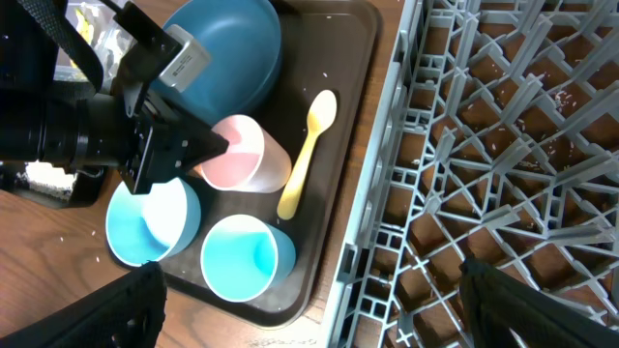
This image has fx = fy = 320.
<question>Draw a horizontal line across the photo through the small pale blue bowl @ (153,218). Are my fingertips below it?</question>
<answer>Yes.</answer>
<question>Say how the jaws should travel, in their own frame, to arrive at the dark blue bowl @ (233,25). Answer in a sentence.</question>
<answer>In the end effector's own frame, reaching the dark blue bowl @ (233,25) takes a move of 109 millimeters to the left, 77 millimeters up and 428 millimeters forward.</answer>
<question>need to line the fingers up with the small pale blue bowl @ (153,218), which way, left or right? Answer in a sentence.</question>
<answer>The lateral correction needed for the small pale blue bowl @ (153,218) is to the left.</answer>
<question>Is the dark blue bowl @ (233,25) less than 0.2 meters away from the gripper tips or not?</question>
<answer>No.</answer>
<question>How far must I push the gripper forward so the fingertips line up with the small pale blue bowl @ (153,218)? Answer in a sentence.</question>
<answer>The axial distance from the jaws to the small pale blue bowl @ (153,218) is 283 millimeters.</answer>
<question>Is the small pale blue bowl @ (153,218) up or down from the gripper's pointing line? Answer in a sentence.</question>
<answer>In the tool frame, the vertical direction toward the small pale blue bowl @ (153,218) is down.</answer>
